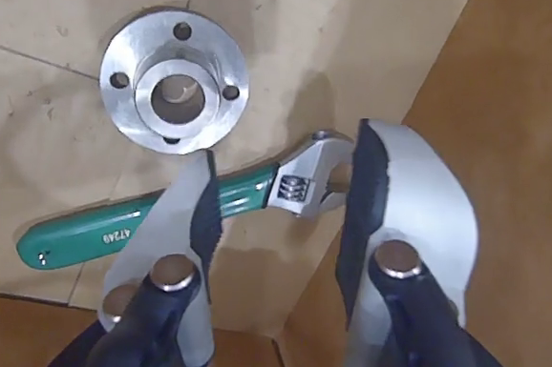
If a cover slid in from the right edge of the image, would the green-handled wrench at (293, 183) be hidden before or after the round metal flange at (175, 78)?

Before

If one arm comes in from the left edge of the photo and another from the right, which arm is farther from the round metal flange at (175, 78), left or right?

Right

